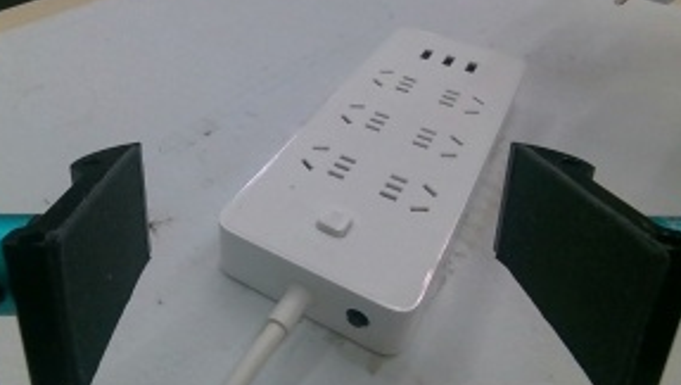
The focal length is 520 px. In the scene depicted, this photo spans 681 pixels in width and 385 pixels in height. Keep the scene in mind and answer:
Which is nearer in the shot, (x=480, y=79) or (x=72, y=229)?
(x=72, y=229)

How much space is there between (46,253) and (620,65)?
0.430 metres

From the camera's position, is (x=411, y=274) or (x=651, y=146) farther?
(x=651, y=146)

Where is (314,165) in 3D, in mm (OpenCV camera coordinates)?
(-13, -13, 238)

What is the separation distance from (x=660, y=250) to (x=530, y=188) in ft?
0.101

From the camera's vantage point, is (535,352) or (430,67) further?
(430,67)

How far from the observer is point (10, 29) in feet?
1.193

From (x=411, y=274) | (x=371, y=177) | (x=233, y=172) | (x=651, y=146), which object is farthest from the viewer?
(x=651, y=146)

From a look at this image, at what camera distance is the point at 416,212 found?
0.732 ft

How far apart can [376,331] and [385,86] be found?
147 mm

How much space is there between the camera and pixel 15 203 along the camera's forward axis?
0.239 metres

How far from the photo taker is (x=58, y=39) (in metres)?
0.359

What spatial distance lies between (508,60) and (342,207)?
0.574ft

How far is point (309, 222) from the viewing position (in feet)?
0.692

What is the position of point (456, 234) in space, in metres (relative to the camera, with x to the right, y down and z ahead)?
(0.052, 0.019, 0.242)

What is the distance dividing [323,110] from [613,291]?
20.3 centimetres

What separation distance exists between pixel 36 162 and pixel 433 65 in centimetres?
23.4

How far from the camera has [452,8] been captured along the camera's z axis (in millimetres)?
453

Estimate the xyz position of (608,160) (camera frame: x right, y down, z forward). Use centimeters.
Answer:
(15.3, -1.9, 31.5)

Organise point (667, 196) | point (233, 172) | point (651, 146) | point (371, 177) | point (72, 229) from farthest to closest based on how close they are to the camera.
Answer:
1. point (651, 146)
2. point (667, 196)
3. point (233, 172)
4. point (371, 177)
5. point (72, 229)

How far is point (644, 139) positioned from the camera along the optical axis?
333mm

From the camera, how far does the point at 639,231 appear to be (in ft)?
0.254

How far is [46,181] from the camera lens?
0.827 ft
